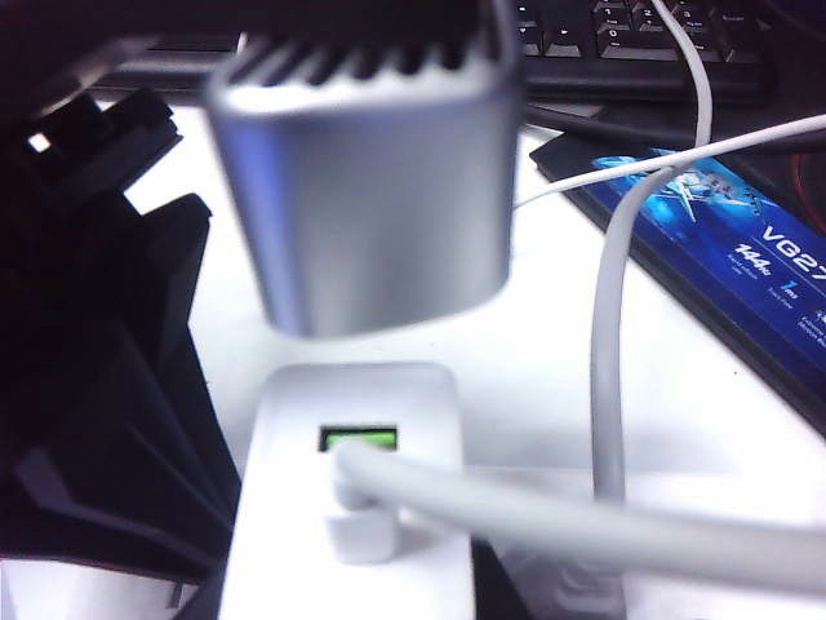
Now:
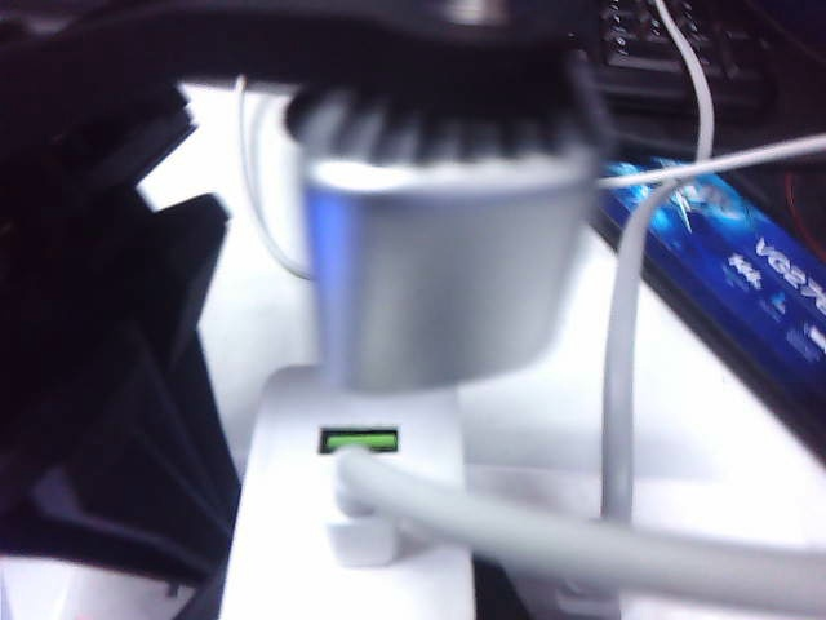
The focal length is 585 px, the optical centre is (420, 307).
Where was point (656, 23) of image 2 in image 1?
[648, 12]
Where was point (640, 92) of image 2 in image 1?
[636, 82]
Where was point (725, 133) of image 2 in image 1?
[726, 119]
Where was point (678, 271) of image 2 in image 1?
[682, 262]
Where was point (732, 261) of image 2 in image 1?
[739, 248]
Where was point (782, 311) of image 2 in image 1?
[794, 297]
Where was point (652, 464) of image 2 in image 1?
[663, 462]
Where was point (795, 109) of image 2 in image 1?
[798, 89]
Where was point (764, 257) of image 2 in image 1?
[772, 242]
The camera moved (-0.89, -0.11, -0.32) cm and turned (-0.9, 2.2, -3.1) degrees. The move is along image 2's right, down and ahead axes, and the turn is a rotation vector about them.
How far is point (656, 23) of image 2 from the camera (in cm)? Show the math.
In image 1: (648, 12)
Lens distortion: small
With the camera's turn undone = (648, 12) rotated by (0.9, -2.2, 3.1) degrees = (640, 17)
Parallax in x = 640 - 656 = -16 px
Pixels from centre = 640 - 420 = 220 px
Depth = (focal length * move right - pixels from centre * move ahead) / parallax = (585 * (-0.89) - 220 * (-0.32)) / (-16) = (-520.65 - (-70.4)) / (-16) = -450.25 / (-16) = 28.1 cm
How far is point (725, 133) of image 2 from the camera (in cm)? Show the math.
In image 1: (726, 119)
Lens distortion: small
With the camera's turn undone = (726, 119) rotated by (0.9, -2.2, 3.1) degrees = (709, 129)
Parallax in x = 709 - 725 = -16 px
Pixels from centre = 709 - 420 = 289 px
Depth = (focal length * move right - pixels from centre * move ahead) / parallax = (585 * (-0.89) - 289 * (-0.32)) / (-16) = (-520.65 - (-92.48)) / (-16) = -428.17 / (-16) = 26.8 cm
